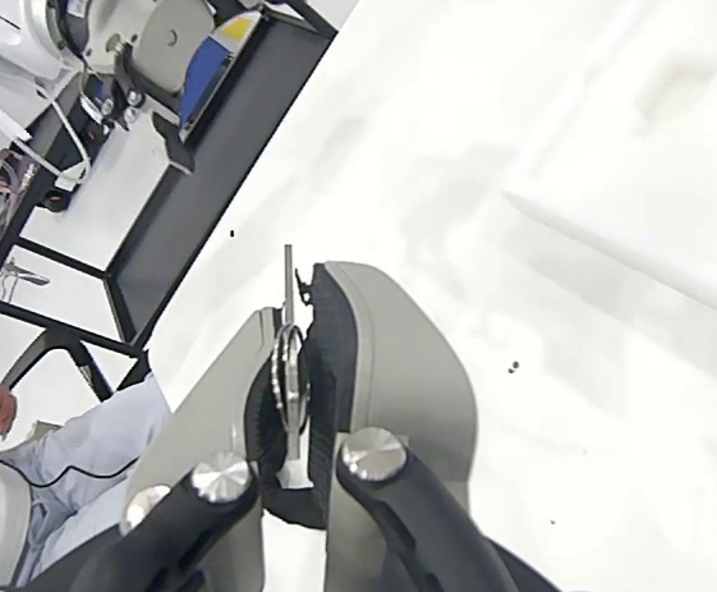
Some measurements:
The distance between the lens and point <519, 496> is 40.5 cm.
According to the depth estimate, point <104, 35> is 35.0 cm from the camera.
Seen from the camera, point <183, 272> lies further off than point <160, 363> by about 47.4 cm.
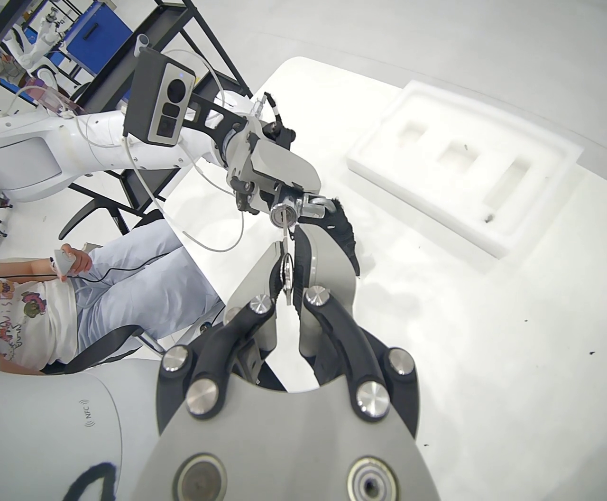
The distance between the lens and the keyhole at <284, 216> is 16.0 cm.
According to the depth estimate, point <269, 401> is 6.2 cm from the camera.
